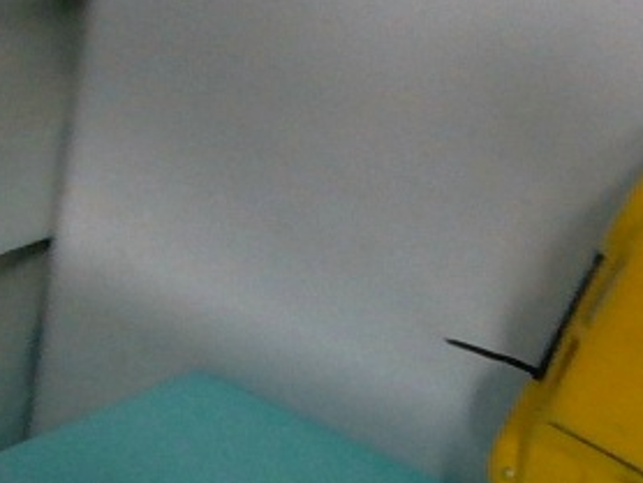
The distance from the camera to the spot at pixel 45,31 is 257mm.
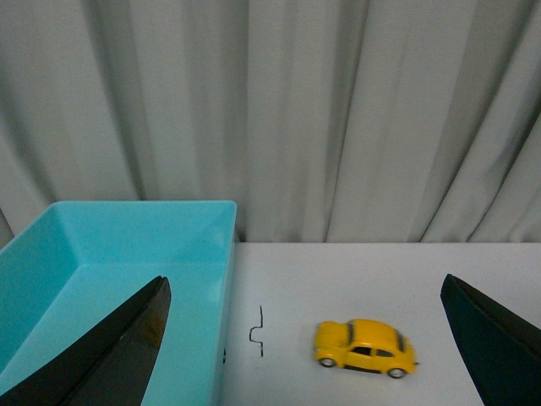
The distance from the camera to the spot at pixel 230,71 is 393mm.
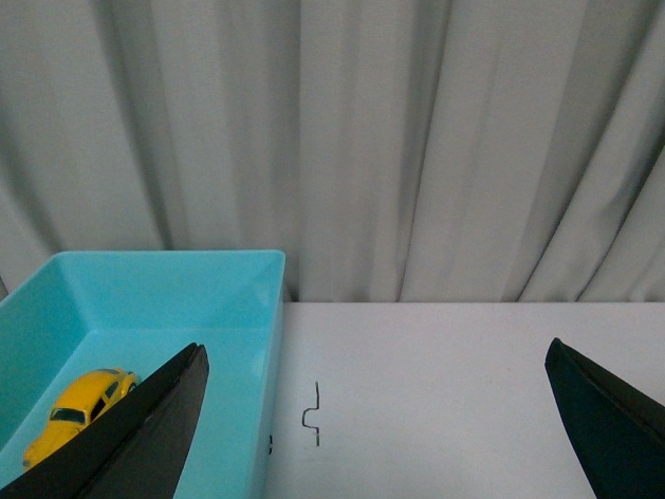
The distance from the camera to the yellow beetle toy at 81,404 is 342mm.
